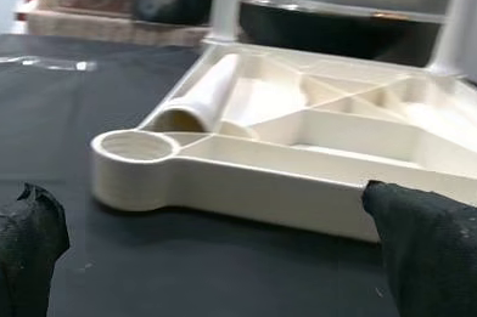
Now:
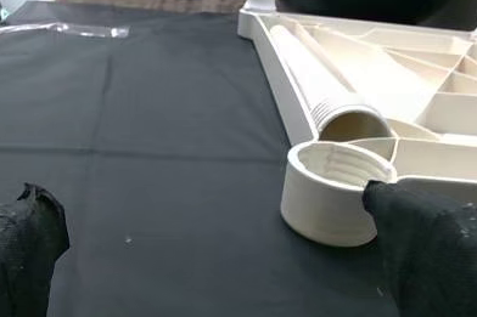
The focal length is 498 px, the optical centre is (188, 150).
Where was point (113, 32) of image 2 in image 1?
[81, 65]
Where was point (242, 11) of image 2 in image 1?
[203, 41]
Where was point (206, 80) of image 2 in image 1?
hidden
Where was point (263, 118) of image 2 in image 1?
hidden
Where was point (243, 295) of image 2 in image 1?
out of view
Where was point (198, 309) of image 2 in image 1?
out of view
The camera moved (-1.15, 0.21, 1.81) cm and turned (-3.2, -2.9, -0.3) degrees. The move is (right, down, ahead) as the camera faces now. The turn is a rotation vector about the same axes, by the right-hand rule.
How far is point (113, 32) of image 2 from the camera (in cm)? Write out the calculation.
Same point in image 1: (81, 65)
Lens distortion: small
Corrected for the turn = (81, 65) rotated by (3.2, 2.9, 0.3) degrees = (107, 37)
Shift in x = 107 - 113 = -6 px, too small to triangulate
Depth ~ 62.7 cm
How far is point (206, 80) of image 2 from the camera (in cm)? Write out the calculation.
Same point in image 1: hidden, so can't triangulate
Depth ~ 48.5 cm
